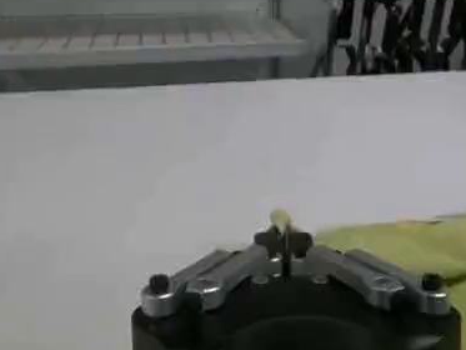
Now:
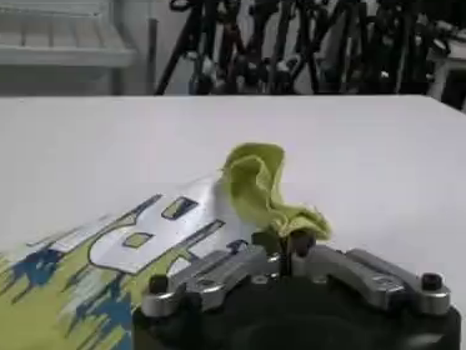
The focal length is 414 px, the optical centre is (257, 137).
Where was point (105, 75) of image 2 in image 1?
[264, 65]
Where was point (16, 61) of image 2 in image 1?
[208, 57]
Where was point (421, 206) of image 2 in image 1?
out of view
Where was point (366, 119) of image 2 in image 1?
out of view
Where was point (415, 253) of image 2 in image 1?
out of view
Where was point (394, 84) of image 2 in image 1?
out of view
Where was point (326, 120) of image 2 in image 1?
out of view
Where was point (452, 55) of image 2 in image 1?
out of view
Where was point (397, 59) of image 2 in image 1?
out of view
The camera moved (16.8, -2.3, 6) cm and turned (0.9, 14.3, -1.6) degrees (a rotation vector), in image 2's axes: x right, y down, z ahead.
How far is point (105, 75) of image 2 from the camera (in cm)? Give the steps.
Match in image 1: (264, 65)
Lens distortion: small
Without the rotation = (264, 65) rotated by (-0.9, -14.3, 1.6) degrees = (161, 69)
Disparity in x = 161 - 105 = 56 px
Pixels from centre = 161 - 257 = -96 px
Depth = (focal length * move right - pixels from centre * move ahead) / disparity = (414 * 16.8 - (-96) * 6) / 56 = (6955.2 - (-576)) / 56 = 7531.2 / 56 = 134.5 cm
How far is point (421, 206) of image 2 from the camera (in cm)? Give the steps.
Match in image 1: out of view, so can't triangulate
Depth: about 44.3 cm
